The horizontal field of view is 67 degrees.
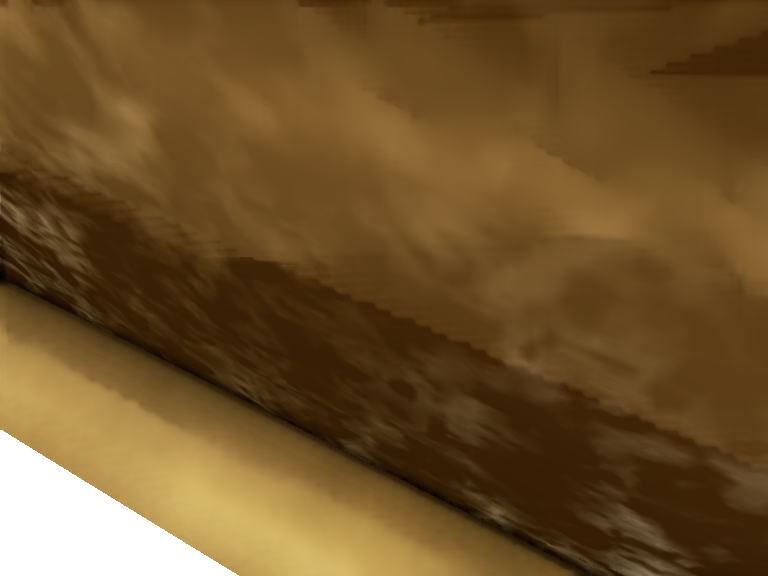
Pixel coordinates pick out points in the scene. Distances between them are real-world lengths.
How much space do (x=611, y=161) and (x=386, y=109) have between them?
6.3 centimetres

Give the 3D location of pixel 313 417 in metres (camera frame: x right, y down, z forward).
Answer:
(-0.053, 0.097, 0.437)

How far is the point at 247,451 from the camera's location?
1.541ft

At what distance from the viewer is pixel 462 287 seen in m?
0.216

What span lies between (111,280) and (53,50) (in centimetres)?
21.7

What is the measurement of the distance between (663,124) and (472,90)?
0.150 ft

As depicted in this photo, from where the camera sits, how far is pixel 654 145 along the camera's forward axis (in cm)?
13.6

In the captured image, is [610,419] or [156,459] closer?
[610,419]

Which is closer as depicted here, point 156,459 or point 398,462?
point 398,462

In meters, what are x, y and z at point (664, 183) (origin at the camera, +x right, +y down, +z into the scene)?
(0.068, -0.026, 0.142)

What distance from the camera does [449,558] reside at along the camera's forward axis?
422 millimetres

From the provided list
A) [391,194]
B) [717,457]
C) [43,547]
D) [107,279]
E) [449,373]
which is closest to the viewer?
[391,194]

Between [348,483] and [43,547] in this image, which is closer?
[348,483]

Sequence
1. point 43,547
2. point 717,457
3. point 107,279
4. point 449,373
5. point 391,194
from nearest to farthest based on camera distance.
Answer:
point 391,194, point 717,457, point 449,373, point 107,279, point 43,547

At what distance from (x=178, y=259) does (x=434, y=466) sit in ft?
0.697

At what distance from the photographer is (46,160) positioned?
305 mm

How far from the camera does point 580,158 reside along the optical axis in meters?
0.148

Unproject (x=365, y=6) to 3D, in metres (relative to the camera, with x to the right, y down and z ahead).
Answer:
(-0.005, -0.069, 0.143)

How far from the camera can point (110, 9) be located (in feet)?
0.620

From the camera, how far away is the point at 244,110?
196 millimetres

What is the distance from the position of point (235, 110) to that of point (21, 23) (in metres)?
0.096

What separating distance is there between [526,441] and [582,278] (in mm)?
138

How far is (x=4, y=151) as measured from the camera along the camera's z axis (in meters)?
0.322
